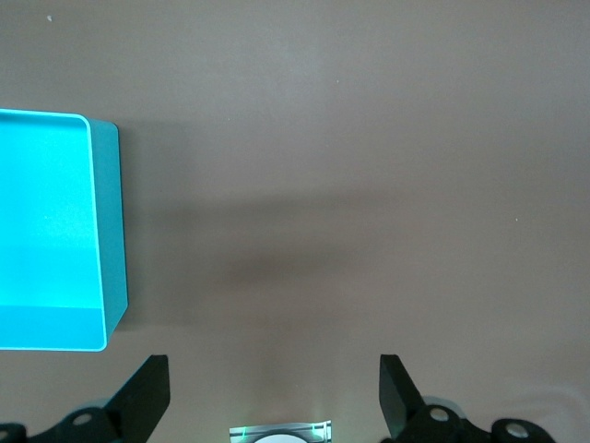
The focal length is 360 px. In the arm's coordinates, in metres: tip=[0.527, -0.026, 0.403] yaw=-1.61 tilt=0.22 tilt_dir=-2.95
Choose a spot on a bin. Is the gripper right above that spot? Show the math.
Bin: at (110, 232)
Spot straight below the gripper: (277, 187)
Error right in the image ≈ -0.230 m
Error up in the image ≈ -0.043 m
Image right, in the arm's axes = (cos(yaw), sin(yaw)) = (cos(-1.61), sin(-1.61)) = (-0.039, -0.999)
Image up, in the arm's axes = (-sin(yaw), cos(yaw)) = (0.999, -0.039)
Move = error right × image right + error up × image up = -0.230 × (-0.039, -0.999) + (-0.043) × (0.999, -0.039) = (-0.034, 0.231) m
Goal = tip + move = (0.527, -0.026) + (-0.034, 0.231) = (0.493, 0.205) m
Length of the move = √((-0.034)² + 0.231²) = 0.233 m
Lined up (within 0.02 m)? 0.233 ≥ 0.02, so no
